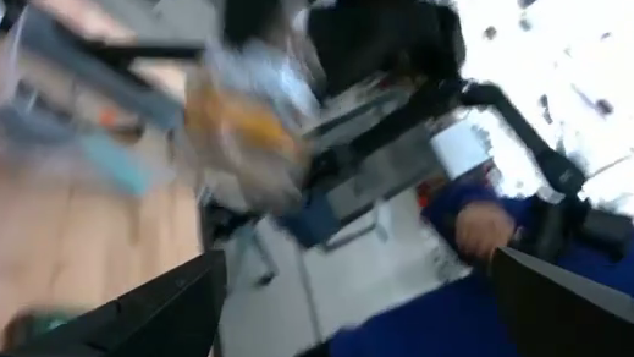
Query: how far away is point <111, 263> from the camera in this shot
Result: That's 41.7 centimeters.
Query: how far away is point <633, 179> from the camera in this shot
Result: That's 313.1 centimeters.
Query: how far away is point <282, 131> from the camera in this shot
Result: That's 12.3 centimeters.
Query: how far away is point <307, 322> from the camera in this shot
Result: That's 225.9 centimeters.
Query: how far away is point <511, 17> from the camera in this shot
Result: That's 400.8 centimeters.
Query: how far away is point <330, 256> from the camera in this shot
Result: That's 298.6 centimeters.
